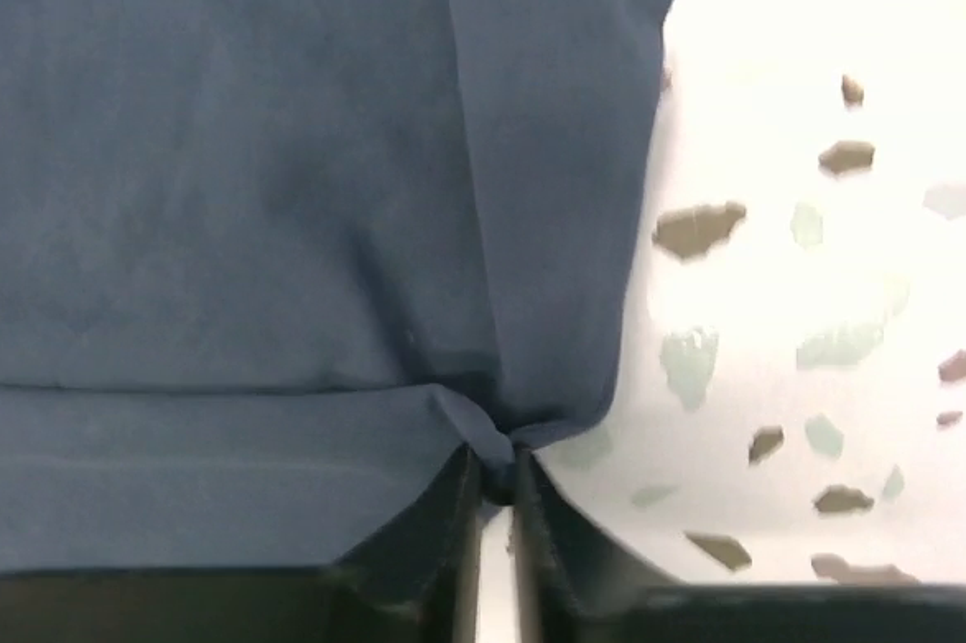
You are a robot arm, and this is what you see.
The Euclidean distance from the gripper fingertips to the blue cloth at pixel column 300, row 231 is 6.8 cm.
